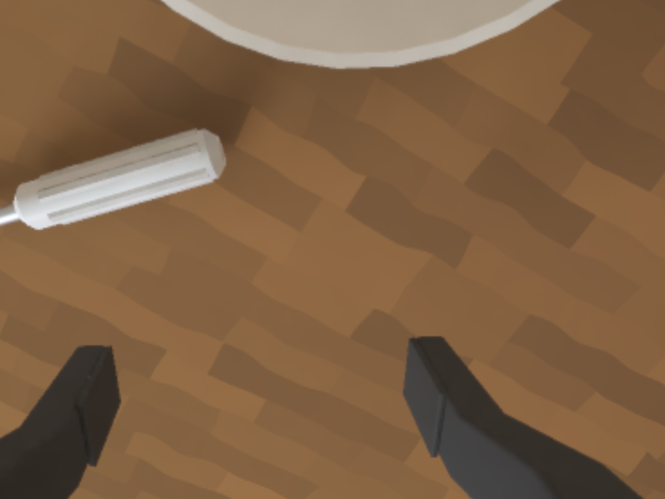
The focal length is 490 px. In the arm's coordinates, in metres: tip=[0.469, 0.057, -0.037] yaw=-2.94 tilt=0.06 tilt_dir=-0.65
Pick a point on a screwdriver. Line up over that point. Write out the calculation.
Screwdriver: at (85, 190)
Spot straight below the gripper: (264, 306)
Offset right in the picture ≈ -0.049 m
Offset up in the picture ≈ 0.044 m
Picture right, in the arm's axes = (cos(yaw), sin(yaw)) = (cos(-2.94), sin(-2.94)) = (-0.980, -0.200)
Picture up, in the arm's axes = (-sin(yaw), cos(yaw)) = (0.200, -0.980)
Move = offset right × picture right + offset up × picture up = -0.049 × (-0.980, -0.200) + 0.044 × (0.200, -0.980) = (0.057, -0.033) m
New position = tip + move = (0.469, 0.057) + (0.057, -0.033) = (0.526, 0.024) m
Distance to move = √(0.057² + (-0.033)²) = 0.066 m
Already lined up (within 0.02 m)? 0.066 ≥ 0.02, so no
